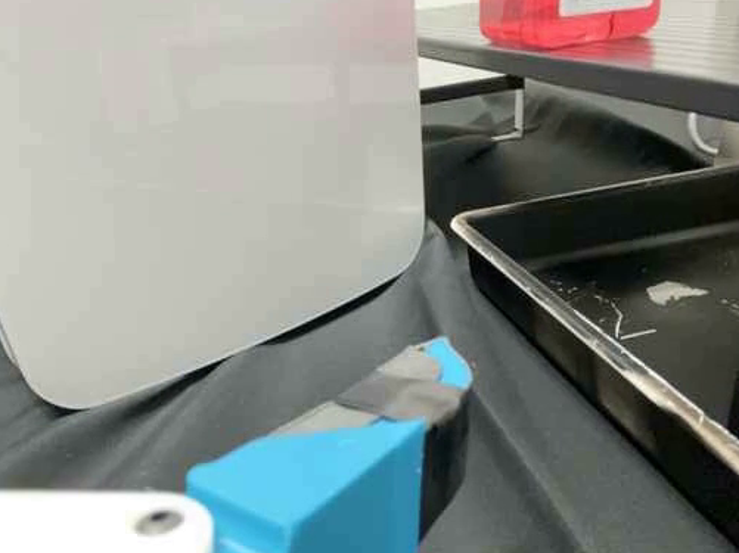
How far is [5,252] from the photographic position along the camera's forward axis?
292 mm

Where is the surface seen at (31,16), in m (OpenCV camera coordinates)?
(-0.139, -0.107, 0.273)

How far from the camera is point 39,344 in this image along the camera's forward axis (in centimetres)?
31.2

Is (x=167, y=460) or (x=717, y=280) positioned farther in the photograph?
(x=717, y=280)

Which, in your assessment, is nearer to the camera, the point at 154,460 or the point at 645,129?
the point at 154,460

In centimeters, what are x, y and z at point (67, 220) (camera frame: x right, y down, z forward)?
(-14.0, -2.6, 30.4)

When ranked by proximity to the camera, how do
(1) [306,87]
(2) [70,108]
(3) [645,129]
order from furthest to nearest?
(3) [645,129] > (1) [306,87] > (2) [70,108]

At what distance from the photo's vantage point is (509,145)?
795 mm

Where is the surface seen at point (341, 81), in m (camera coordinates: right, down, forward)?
(-0.016, -0.112, 0.381)

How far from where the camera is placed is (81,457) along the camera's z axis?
0.31m

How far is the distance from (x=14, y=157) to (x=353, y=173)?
0.19 m

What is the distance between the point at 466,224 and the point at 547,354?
0.401 feet

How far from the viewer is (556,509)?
0.816ft

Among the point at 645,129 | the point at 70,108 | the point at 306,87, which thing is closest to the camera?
the point at 70,108

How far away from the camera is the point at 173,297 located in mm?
347

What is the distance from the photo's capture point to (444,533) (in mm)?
246

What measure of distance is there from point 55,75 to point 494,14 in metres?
0.22

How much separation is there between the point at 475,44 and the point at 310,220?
0.14 meters

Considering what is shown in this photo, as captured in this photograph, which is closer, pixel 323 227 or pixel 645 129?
pixel 323 227

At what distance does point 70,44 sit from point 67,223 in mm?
78

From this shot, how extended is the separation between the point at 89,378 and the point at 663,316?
321 mm

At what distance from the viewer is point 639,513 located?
255mm

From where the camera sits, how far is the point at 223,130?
1.119 ft
